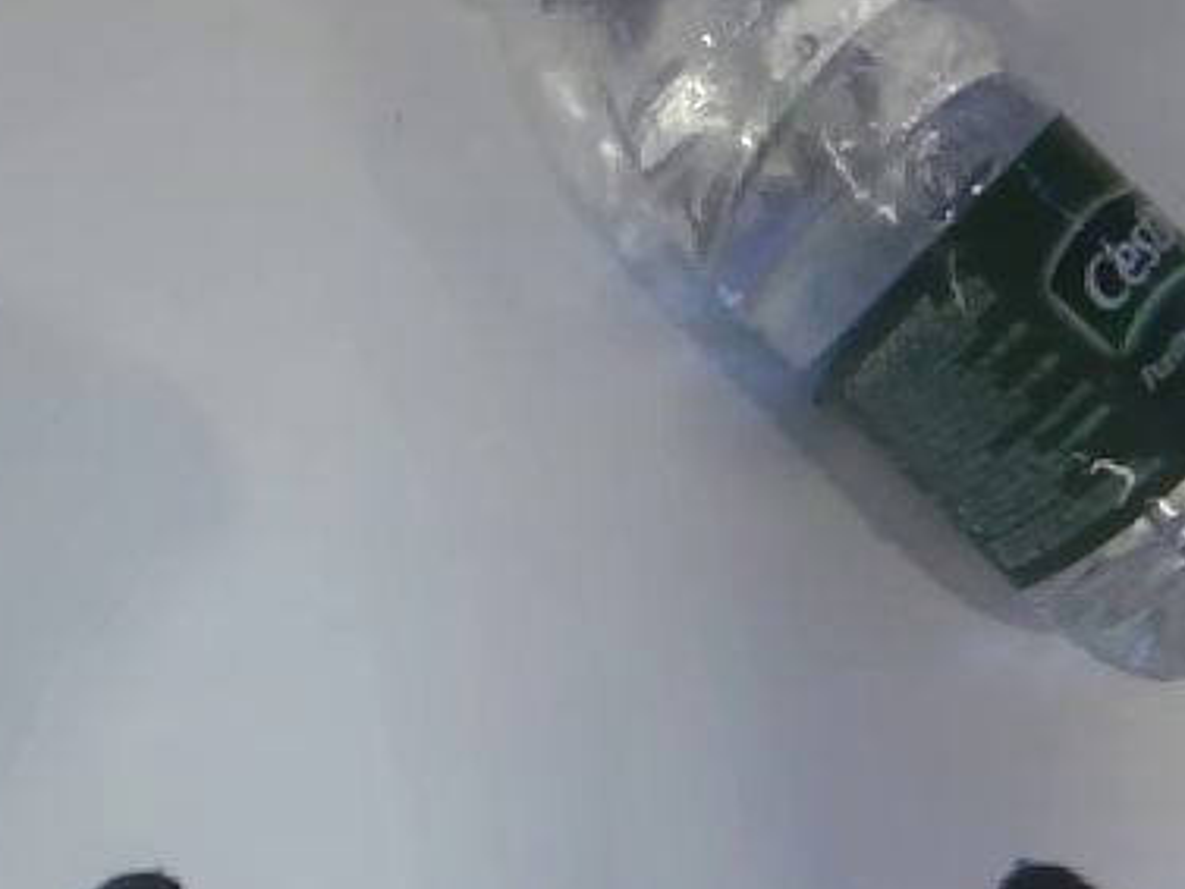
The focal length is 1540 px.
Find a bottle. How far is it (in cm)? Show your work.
Pixel: (777, 120)
Opposite edges: (778, 356), (1042, 101)
Span in pixels = sqrt((1042 - 778)**2 + (356 - 101)**2) = 367 px
Physical span ~ 5.7 cm
Distance = focal length * physical span / span in pixels = 1540 * 5.7 / 367 = 23.9 cm
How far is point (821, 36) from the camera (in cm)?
25.2
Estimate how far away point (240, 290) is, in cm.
28.8
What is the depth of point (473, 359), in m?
0.290
